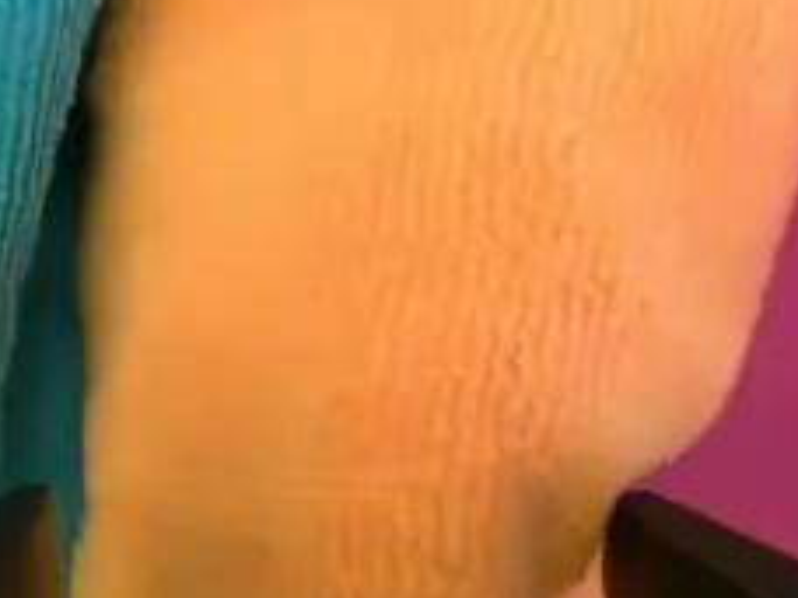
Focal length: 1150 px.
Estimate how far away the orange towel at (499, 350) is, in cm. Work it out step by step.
Real span ≈ 6.4 cm
Edges: (94, 330), (737, 363)
Apparent span = √((737 − 94)² + (363 − 330)²) = 644 px
Depth = focal length × real span / apparent span = 1150 × 6.4 / 644 = 11.4 cm
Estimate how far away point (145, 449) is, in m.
0.108
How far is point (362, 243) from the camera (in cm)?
10.5
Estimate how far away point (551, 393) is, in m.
0.103
